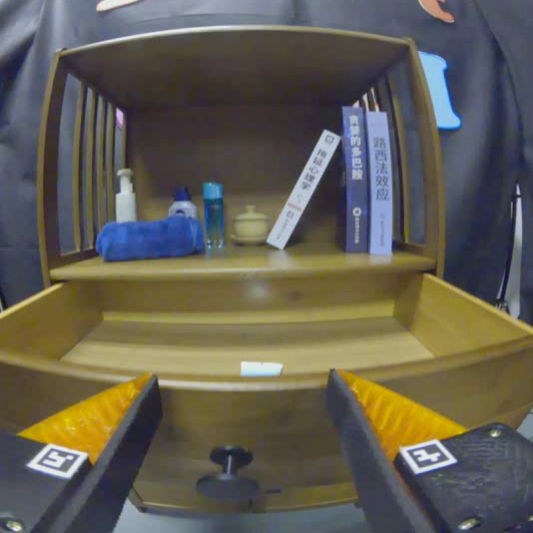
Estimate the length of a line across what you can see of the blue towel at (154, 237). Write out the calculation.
Actual size ≈ 17.3 cm
Edges: (95, 243), (202, 233)
Size in the image = √((202 - 95)² + (243 - 233)²) = 107 px
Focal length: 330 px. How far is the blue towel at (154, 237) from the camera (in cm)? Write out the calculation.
Depth = focal length · actual size / size in the image = 330 · 17.3 / 107 = 53.4 cm
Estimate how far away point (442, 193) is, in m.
0.393
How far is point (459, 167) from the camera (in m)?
0.819
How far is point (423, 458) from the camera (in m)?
0.060
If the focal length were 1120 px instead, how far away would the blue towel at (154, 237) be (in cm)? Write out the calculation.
Depth = focal length · actual size / size in the image = 1120 · 17.3 / 107 = 181.1 cm
